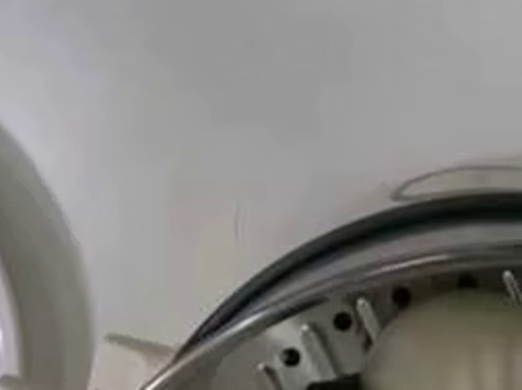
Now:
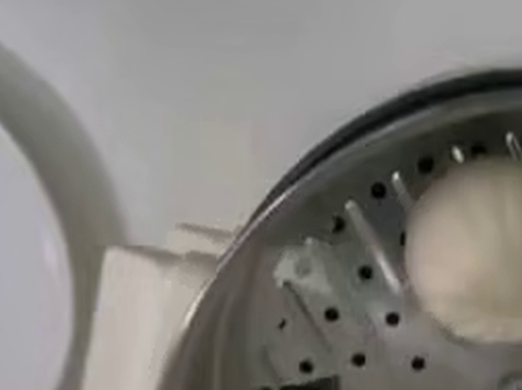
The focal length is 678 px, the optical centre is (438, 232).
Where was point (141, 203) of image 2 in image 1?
[108, 284]
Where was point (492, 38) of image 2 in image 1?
[510, 131]
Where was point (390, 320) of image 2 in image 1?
out of view
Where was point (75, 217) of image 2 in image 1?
[36, 293]
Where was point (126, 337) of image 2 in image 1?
out of view
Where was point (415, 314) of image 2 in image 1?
out of view
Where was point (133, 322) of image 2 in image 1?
out of view
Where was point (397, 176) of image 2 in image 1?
[365, 308]
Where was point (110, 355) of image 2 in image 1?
out of view
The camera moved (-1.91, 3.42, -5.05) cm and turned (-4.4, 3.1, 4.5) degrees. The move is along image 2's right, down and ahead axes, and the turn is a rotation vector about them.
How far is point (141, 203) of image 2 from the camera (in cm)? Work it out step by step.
Match in image 1: (108, 284)
Lens distortion: small
With the camera's turn undone = (108, 284) rotated by (4.4, -3.1, -4.5) degrees = (66, 260)
Disparity in x = 66 - 141 = -75 px
Pixels from centre = 66 - 438 = -372 px
Depth = (focal length × move right - pixels from centre × move ahead) / disparity = (678 × (-1.91) - (-372) × (-5.05)) / (-75) = (-1294.98 - 1878.6) / (-75) = -3173.58 / (-75) = 42.3 cm
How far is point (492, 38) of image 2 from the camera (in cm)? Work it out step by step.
Match in image 1: (510, 131)
Lens distortion: small
With the camera's turn undone = (510, 131) rotated by (4.4, -3.1, -4.5) degrees = (464, 74)
Disparity in y = 74 - 38 = 36 px
Pixels from centre = 74 - 232 = -158 px
Depth = (focal length × move down - pixels from centre × move ahead) / disparity = (678 × 3.42 - (-158) × (-5.05)) / 36 = (2318.76 - 797.9) / 36 = 1520.86 / 36 = 42.2 cm
